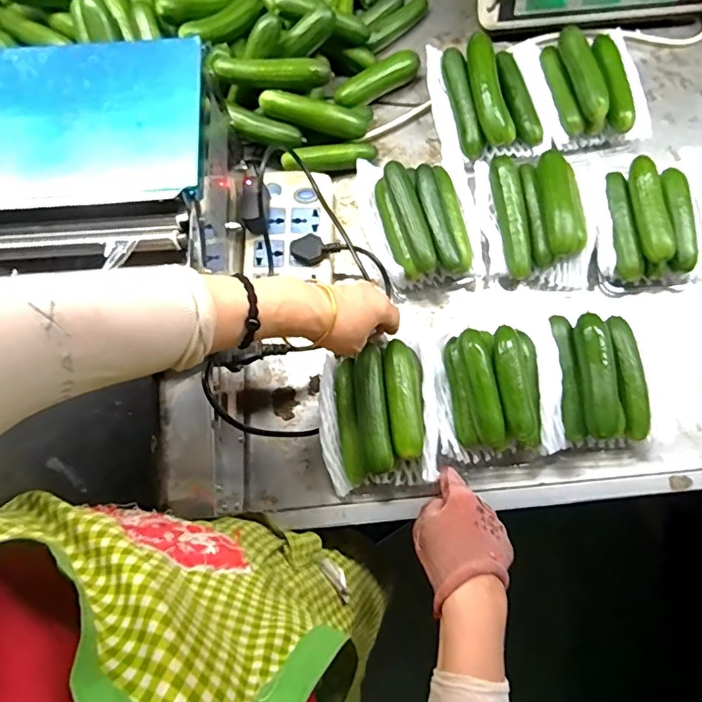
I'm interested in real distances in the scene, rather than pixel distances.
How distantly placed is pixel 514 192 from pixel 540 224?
0.156 ft

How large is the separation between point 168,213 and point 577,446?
17.99 inches

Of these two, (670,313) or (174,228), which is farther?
(670,313)

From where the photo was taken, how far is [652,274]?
55.8cm

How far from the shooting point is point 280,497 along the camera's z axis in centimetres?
54.0

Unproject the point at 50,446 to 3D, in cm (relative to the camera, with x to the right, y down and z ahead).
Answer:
(-24.6, 8.1, 44.9)

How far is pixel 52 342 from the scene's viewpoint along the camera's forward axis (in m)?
0.30

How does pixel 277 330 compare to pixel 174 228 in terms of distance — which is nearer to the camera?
pixel 277 330

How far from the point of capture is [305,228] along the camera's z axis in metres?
0.61

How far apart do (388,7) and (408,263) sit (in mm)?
389

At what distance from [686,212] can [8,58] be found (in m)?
0.71

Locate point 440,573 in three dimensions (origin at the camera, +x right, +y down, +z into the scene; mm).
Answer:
(72, 178, 394)

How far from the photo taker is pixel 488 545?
1.354ft

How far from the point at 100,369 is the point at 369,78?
51.6cm

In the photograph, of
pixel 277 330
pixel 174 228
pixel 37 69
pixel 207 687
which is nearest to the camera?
pixel 207 687

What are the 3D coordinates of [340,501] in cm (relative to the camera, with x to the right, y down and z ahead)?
(-0.9, 15.6, 52.5)

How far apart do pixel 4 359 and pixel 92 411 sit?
6.73 inches

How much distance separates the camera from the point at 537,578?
1.67 meters

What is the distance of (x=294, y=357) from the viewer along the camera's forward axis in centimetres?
58.9

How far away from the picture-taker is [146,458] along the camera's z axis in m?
0.46

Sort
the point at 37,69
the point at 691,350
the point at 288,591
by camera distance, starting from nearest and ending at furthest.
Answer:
the point at 288,591 < the point at 37,69 < the point at 691,350

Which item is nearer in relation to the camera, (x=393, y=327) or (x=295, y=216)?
(x=393, y=327)

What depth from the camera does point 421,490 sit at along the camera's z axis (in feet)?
1.70
